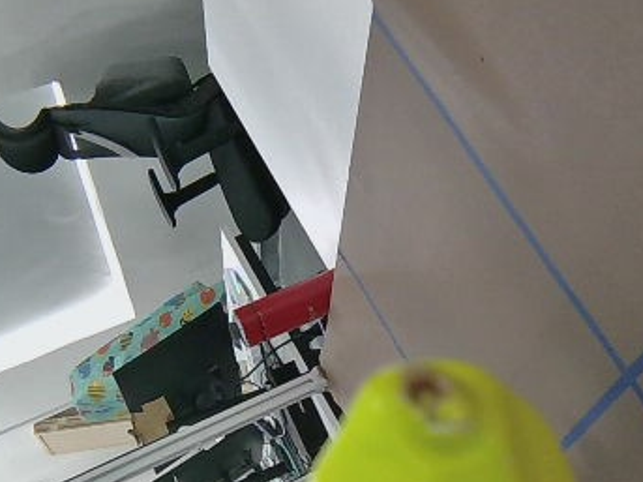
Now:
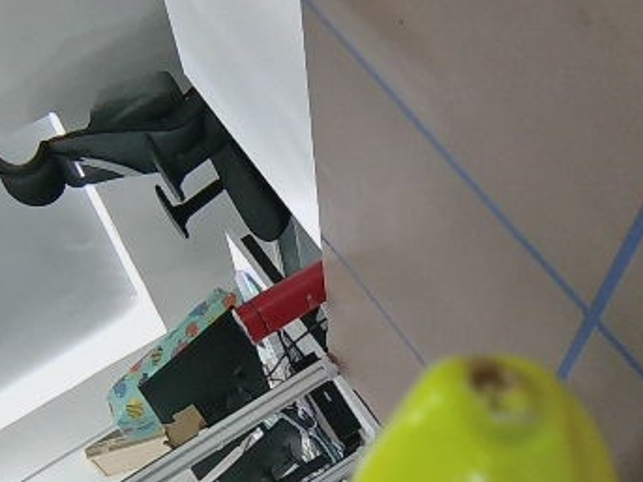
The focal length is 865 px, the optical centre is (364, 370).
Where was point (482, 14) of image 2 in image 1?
[576, 66]
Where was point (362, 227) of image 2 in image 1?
[388, 250]
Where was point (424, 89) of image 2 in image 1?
[492, 127]
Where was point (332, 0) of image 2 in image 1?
[408, 25]
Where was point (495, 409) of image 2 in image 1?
moved
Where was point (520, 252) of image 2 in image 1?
[563, 302]
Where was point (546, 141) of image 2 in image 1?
[619, 200]
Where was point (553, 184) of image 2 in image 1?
[617, 243]
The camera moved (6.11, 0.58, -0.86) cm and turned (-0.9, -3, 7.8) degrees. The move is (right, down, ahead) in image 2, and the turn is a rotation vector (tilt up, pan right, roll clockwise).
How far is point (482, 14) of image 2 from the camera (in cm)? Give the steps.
Same point in image 1: (576, 66)
Lens distortion: small
Without the rotation = (576, 66) rotated by (0.9, 3, -7.8) degrees = (581, 17)
Disparity in x = 581 - 482 = 99 px
Pixels from centre = 581 - 364 = 217 px
Depth = (focal length × move right - pixels from centre × move ahead) / disparity = (865 × 6.11 - 217 × (-0.86)) / 99 = (5285.15 - (-186.62)) / 99 = 5471.77 / 99 = 55.3 cm
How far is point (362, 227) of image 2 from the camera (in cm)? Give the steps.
Same point in image 1: (388, 250)
Lens distortion: small
Without the rotation = (388, 250) rotated by (0.9, 3, -7.8) degrees = (416, 231)
Disparity in x = 416 - 362 = 54 px
Pixels from centre = 416 - 364 = 52 px
Depth = (focal length × move right - pixels from centre × move ahead) / disparity = (865 × 6.11 - 52 × (-0.86)) / 54 = (5285.15 - (-44.72)) / 54 = 5329.87 / 54 = 98.7 cm
